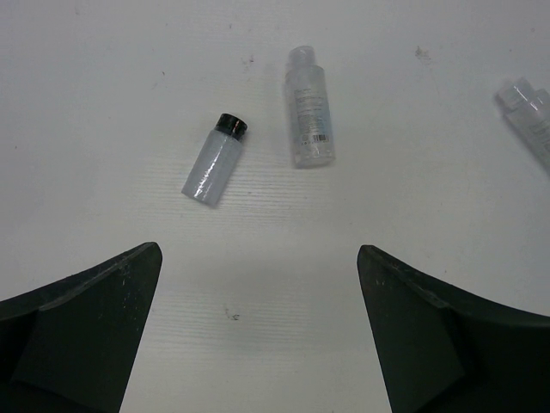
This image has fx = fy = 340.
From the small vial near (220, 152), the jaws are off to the right as seen in the photo.
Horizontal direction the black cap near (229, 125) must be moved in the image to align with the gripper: right.
